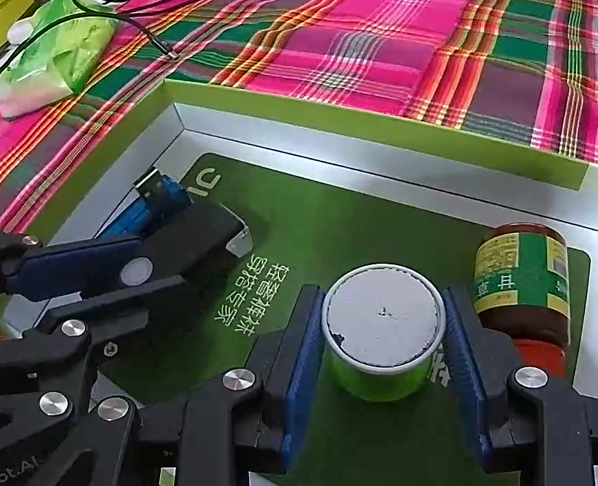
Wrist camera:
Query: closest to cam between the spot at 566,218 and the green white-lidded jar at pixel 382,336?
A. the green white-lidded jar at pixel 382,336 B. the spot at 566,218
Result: A
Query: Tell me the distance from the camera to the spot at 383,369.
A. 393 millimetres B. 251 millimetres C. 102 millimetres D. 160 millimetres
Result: C
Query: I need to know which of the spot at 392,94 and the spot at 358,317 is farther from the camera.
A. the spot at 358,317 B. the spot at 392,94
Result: B
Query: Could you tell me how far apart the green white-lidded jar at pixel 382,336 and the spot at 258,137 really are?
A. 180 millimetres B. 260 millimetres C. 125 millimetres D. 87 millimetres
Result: C
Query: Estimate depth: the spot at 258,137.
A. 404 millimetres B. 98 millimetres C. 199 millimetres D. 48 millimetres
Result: C
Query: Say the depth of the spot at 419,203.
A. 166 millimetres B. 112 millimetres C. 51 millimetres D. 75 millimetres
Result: A
